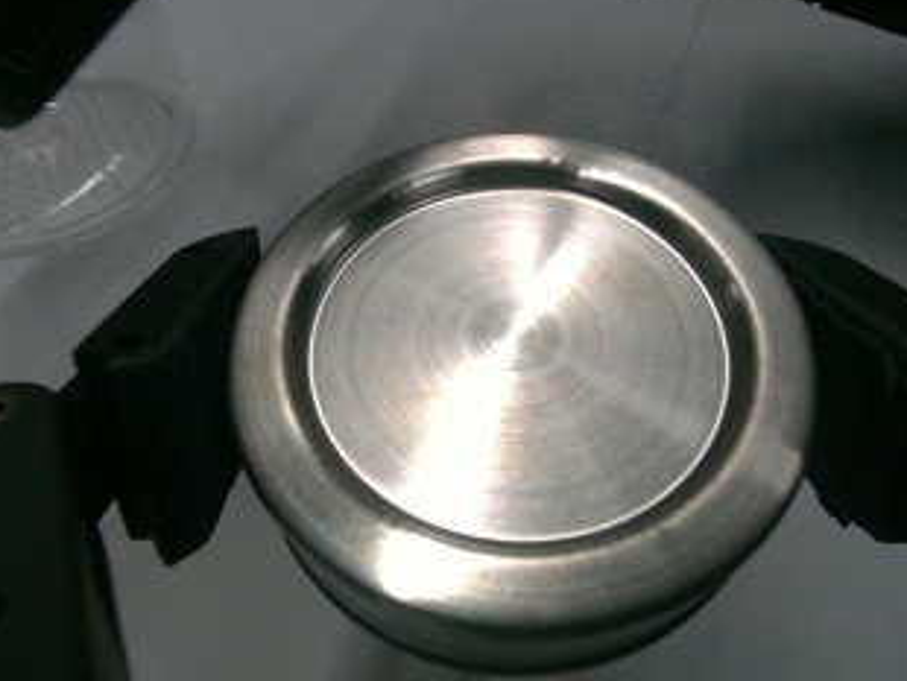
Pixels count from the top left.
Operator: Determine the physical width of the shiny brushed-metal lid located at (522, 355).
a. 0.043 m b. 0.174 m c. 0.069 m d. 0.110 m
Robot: c
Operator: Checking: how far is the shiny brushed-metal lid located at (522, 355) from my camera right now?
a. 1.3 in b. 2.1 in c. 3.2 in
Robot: c
